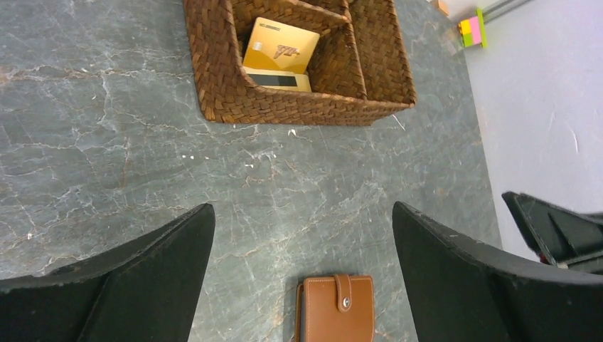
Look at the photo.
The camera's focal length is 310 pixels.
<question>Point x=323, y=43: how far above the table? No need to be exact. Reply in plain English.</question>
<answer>It's 0.04 metres up.</answer>
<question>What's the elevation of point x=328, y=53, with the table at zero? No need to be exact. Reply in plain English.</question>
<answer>Its height is 0.04 metres.</answer>
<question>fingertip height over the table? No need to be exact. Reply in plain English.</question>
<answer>The tips are 0.15 metres up.</answer>
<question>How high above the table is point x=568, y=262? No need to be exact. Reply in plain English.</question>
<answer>Its height is 0.19 metres.</answer>
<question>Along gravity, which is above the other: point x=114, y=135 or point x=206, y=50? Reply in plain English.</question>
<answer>Point x=206, y=50 is higher.</answer>
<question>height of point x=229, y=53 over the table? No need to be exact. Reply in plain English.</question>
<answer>It's 0.07 metres up.</answer>
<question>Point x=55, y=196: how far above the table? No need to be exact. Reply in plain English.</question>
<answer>It's 0.00 metres up.</answer>
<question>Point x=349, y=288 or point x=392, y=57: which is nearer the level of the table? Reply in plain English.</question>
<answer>Point x=349, y=288 is lower.</answer>
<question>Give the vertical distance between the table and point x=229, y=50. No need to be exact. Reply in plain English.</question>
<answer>It's 0.07 metres up.</answer>
